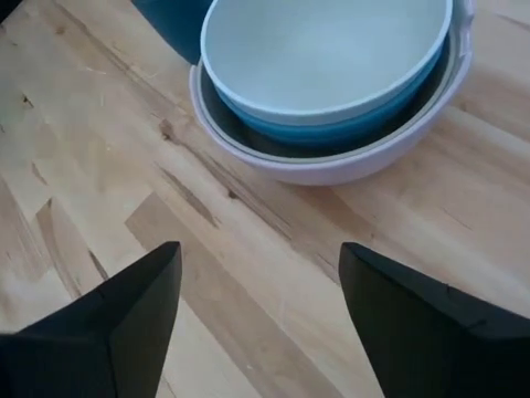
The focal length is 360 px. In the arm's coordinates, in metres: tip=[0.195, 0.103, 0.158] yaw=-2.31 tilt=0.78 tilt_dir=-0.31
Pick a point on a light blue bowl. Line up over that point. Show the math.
Light blue bowl: pixel (351, 131)
Going straight down, the gripper lands at: (336, 298)
Gap right in the picture: about 0.027 m
Gap up in the picture: about 0.084 m
Picture right, in the arm's axes = (cos(yaw), sin(yaw)) = (cos(-2.31), sin(-2.31)) = (-0.674, -0.739)
Picture up, in the arm's axes = (-sin(yaw), cos(yaw)) = (0.739, -0.674)
Move = gap right * picture right + gap up * picture up = 0.027 * (-0.674, -0.739) + 0.084 * (0.739, -0.674) = (0.044, -0.077) m
Target = tip + move = (0.195, 0.103) + (0.044, -0.077) = (0.239, 0.026) m
Distance to move = sqrt(0.044^2 + (-0.077)^2) = 0.089 m
Lined up before the move (within 0.02 m)? 0.089 >= 0.02, so no
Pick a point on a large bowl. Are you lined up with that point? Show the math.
Large bowl: pixel (304, 167)
Going straight down, the gripper lands at: (336, 298)
Gap right in the picture: about -0.002 m
Gap up in the picture: about 0.070 m
Picture right, in the arm's axes = (cos(yaw), sin(yaw)) = (cos(-2.31), sin(-2.31)) = (-0.674, -0.739)
Picture up, in the arm's axes = (-sin(yaw), cos(yaw)) = (0.739, -0.674)
Move = gap right * picture right + gap up * picture up = -0.002 * (-0.674, -0.739) + 0.070 * (0.739, -0.674) = (0.053, -0.046) m
Target = tip + move = (0.195, 0.103) + (0.053, -0.046) = (0.248, 0.057) m
Distance to move = sqrt(0.053^2 + (-0.046)^2) = 0.070 m
Lined up (within 0.02 m)? 0.070 >= 0.02, so no
